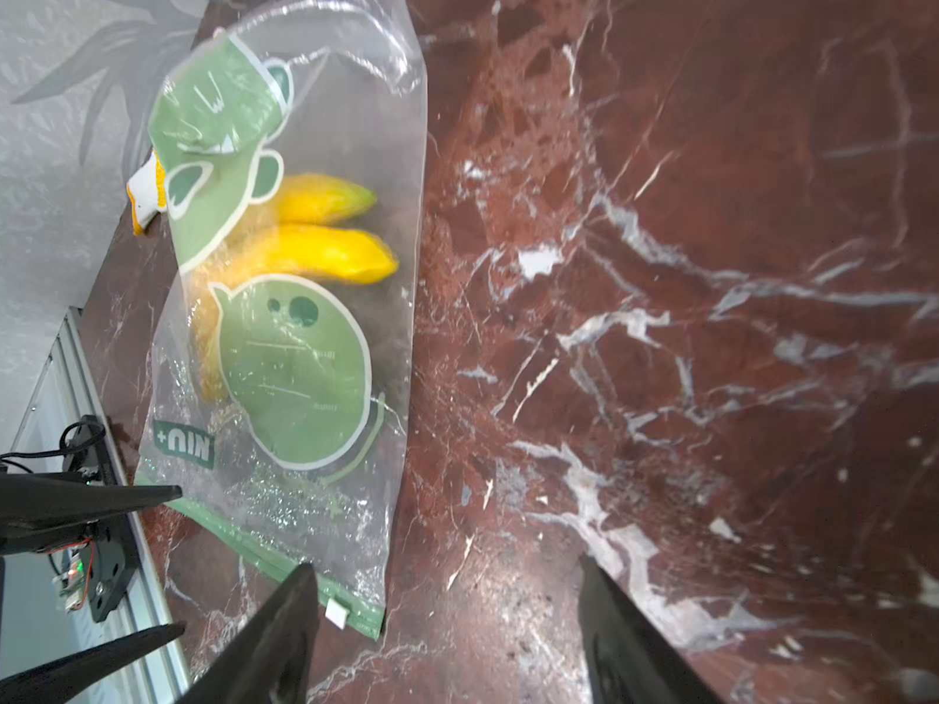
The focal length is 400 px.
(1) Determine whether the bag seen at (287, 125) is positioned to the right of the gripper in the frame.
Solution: no
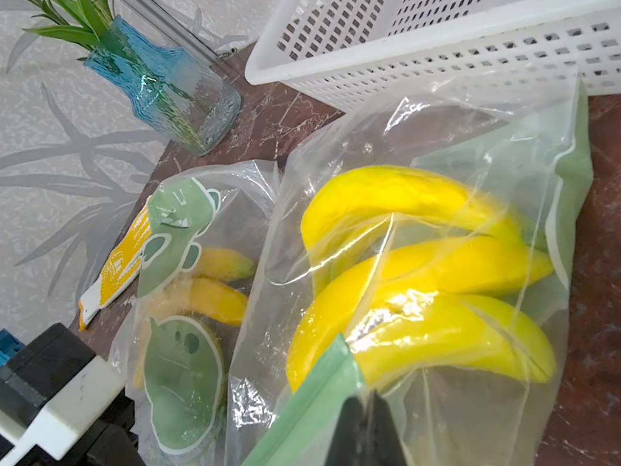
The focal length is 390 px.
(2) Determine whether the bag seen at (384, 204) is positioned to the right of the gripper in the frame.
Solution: yes
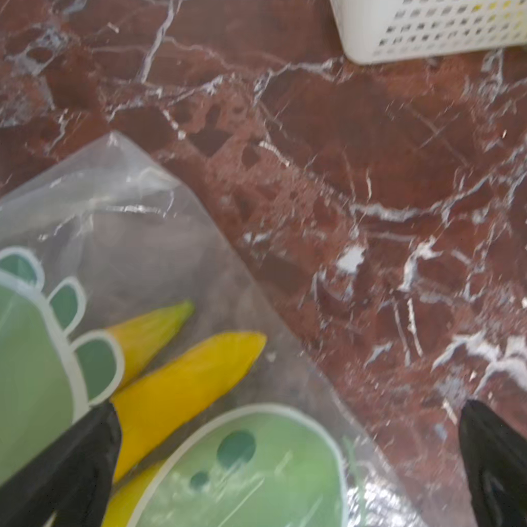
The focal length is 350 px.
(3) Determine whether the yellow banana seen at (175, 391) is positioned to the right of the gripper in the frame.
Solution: no
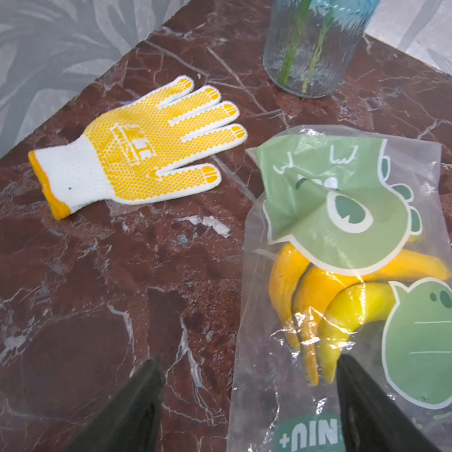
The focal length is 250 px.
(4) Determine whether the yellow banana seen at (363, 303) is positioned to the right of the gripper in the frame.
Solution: yes
